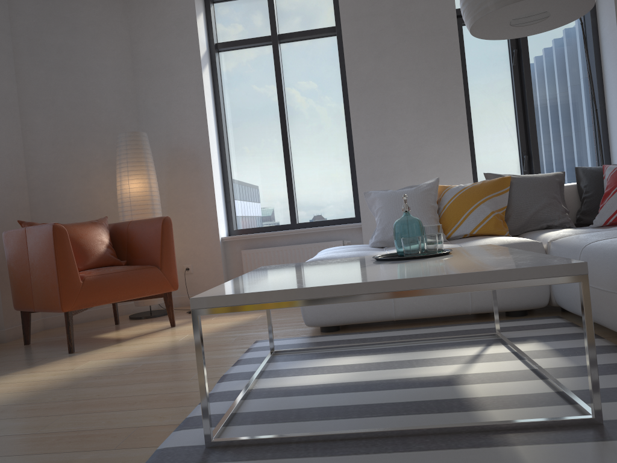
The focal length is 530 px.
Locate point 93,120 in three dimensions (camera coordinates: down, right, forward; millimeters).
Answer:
(-972, -1893, 4696)

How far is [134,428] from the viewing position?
179 cm

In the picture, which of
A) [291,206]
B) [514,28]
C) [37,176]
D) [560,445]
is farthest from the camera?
[291,206]

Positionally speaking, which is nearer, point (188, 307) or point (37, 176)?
point (37, 176)

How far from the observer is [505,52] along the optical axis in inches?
199

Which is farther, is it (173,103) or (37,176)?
(173,103)

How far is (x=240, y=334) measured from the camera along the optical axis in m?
3.28

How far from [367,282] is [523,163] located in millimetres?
4067

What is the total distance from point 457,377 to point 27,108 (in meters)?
4.04

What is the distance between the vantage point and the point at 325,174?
5253 millimetres

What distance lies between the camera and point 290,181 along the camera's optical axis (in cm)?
516

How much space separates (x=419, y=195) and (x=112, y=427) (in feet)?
8.00

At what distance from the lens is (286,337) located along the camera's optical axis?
3.05 metres

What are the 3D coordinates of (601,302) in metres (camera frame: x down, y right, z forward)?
(0.30, 1.21, 2.21)

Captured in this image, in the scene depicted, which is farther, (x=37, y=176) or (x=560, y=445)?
(x=37, y=176)

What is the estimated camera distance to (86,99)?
4671 millimetres

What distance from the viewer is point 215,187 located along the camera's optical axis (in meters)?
4.93

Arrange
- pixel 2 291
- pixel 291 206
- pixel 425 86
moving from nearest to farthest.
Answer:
pixel 2 291
pixel 425 86
pixel 291 206

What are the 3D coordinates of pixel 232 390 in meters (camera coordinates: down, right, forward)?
(0.62, -0.29, 2.06)

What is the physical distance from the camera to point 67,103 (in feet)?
15.0

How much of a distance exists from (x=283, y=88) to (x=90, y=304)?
9.40 ft

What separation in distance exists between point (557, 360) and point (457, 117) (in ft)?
9.99

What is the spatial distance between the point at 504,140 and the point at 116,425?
4.38 metres
